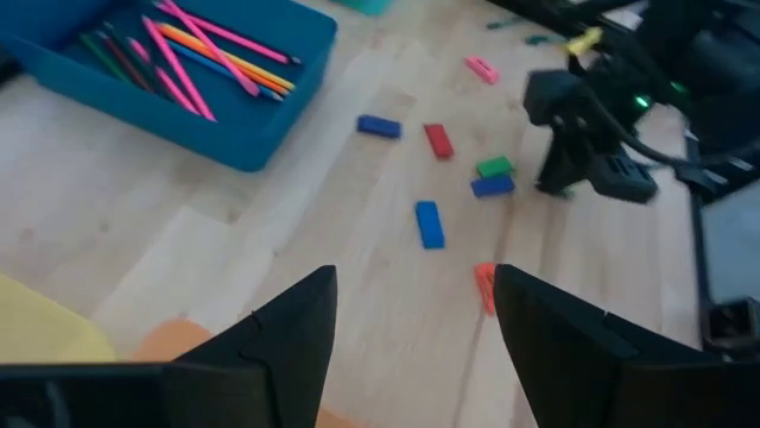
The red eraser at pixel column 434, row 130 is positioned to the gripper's right.
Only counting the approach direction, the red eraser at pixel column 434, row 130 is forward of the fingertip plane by 35.4 centimeters.
